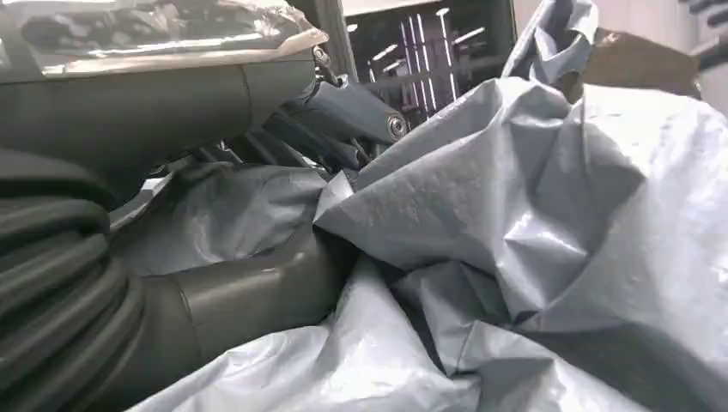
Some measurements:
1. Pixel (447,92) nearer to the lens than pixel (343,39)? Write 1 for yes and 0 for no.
0
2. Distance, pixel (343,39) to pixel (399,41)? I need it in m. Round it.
0.7
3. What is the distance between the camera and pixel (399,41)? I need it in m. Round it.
3.2
